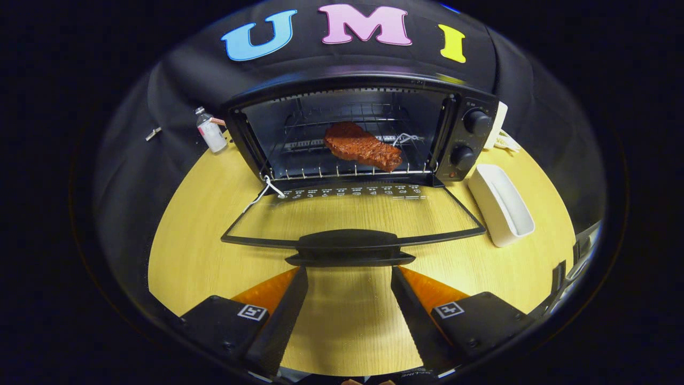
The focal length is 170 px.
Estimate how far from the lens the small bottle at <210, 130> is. ~33.4 cm
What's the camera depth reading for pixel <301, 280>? ~12.6 cm
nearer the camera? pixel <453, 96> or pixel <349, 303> pixel <453, 96>
